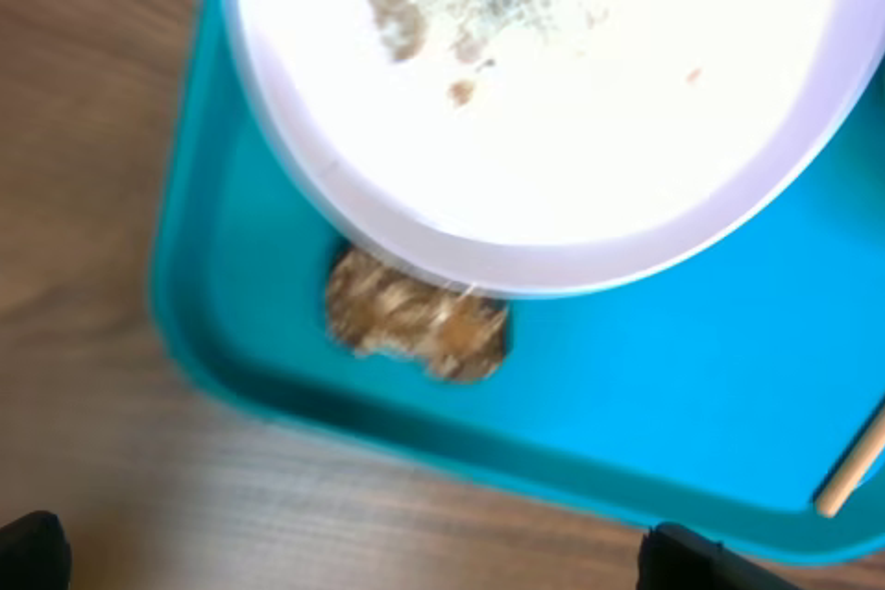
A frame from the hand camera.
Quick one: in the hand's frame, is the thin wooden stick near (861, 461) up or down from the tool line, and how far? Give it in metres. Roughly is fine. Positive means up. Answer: -0.07
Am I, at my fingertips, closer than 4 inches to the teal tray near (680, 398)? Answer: no
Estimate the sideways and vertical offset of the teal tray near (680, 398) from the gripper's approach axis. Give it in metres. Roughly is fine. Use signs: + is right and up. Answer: 0.12, -0.05
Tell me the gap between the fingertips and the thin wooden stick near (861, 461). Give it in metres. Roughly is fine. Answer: 0.24
